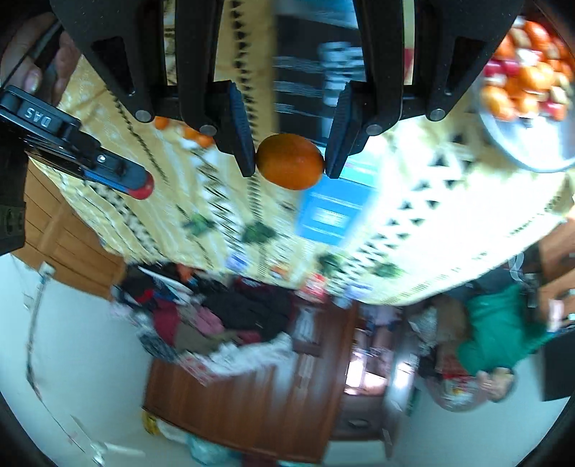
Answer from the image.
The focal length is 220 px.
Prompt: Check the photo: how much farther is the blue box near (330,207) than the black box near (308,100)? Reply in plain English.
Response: Just about 3.4 inches.

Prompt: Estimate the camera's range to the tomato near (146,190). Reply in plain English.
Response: The depth is 5.8 inches.

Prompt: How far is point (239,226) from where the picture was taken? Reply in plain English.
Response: About 29.5 inches.

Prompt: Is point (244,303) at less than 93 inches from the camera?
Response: yes

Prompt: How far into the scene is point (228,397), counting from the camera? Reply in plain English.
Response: 60.4 inches from the camera.

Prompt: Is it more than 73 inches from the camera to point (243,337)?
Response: no

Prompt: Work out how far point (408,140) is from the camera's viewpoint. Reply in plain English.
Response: Its depth is about 11.7 inches.

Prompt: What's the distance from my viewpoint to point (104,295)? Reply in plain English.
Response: About 42.4 inches from the camera.

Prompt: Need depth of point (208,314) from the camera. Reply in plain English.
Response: Roughly 54.4 inches.

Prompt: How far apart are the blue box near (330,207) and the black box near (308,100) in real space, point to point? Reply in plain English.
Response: Roughly 5.5 inches.

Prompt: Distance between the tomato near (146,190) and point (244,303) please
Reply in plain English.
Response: They're about 56.0 inches apart.

